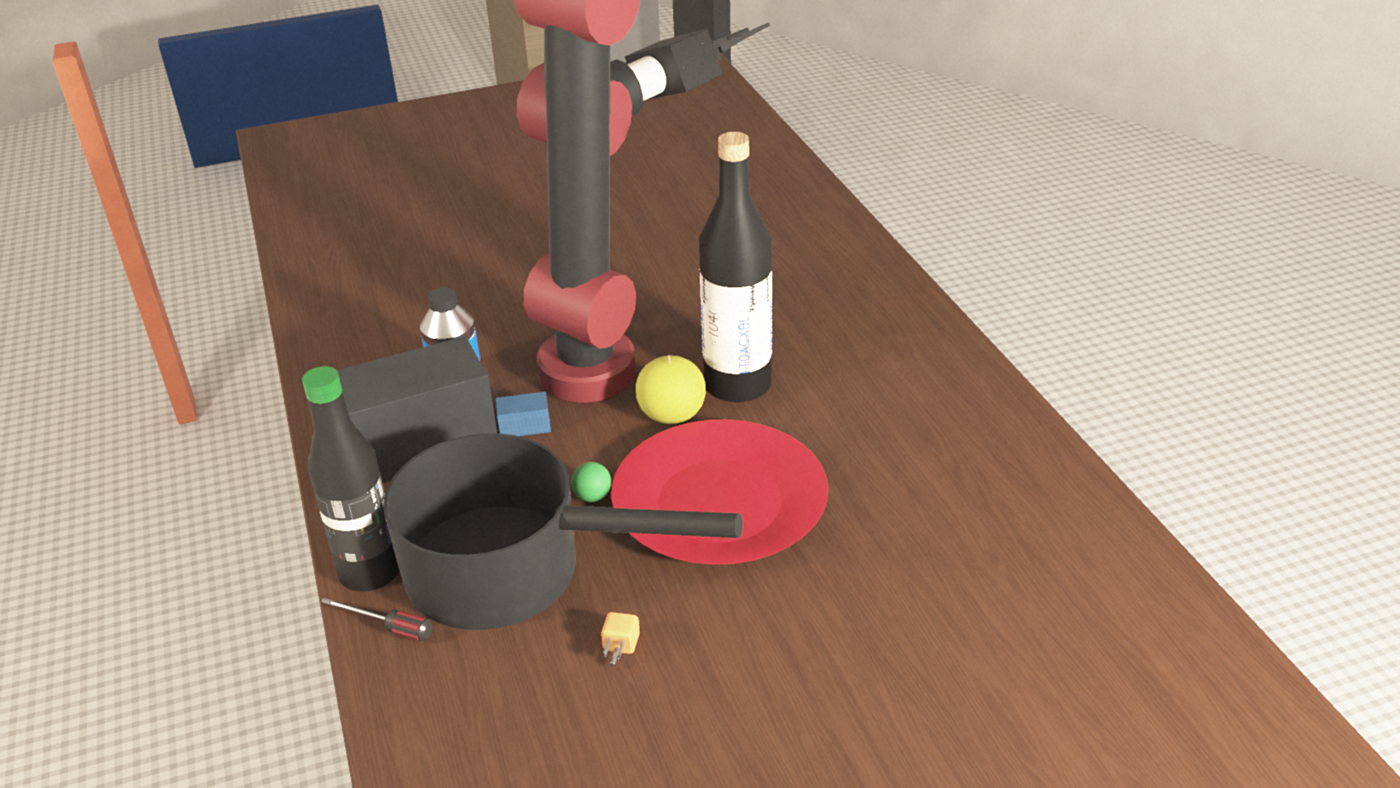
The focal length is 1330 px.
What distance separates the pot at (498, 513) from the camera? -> 1.33 m
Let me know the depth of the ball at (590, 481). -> 1.32 m
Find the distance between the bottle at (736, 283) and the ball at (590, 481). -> 0.25 m
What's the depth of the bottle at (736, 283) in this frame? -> 1.37 m
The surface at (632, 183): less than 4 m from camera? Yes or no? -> Yes
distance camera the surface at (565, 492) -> 1.25 m
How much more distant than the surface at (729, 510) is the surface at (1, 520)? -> 1.22 m
